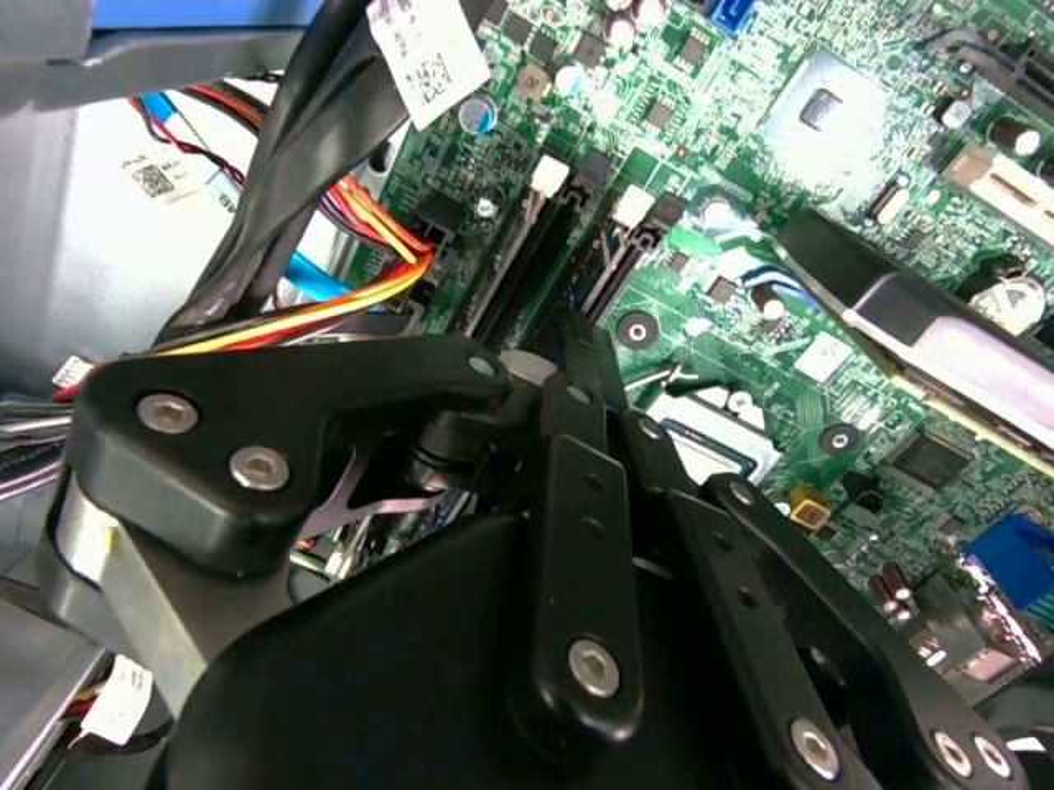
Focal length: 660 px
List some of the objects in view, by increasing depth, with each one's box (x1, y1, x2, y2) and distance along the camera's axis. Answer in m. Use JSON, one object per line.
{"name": "white QR code tag", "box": [367, 0, 491, 128], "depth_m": 0.089}
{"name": "black cable bundle", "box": [158, 0, 407, 341], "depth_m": 0.098}
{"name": "blue plastic part", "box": [142, 92, 178, 123], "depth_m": 0.128}
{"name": "white QR code tag", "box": [120, 145, 214, 204], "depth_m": 0.132}
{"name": "yellow and red wire", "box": [54, 176, 435, 402], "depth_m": 0.133}
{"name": "blue plastic part", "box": [285, 252, 349, 301], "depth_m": 0.146}
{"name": "black RAM slot", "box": [583, 193, 687, 323], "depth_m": 0.152}
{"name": "green motherboard", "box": [382, 0, 1054, 589], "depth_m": 0.156}
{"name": "white QR code tag", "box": [794, 332, 851, 383], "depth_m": 0.189}
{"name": "blue plastic part", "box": [968, 514, 1054, 609], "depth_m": 0.207}
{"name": "white QR code tag", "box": [51, 356, 94, 388], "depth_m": 0.219}

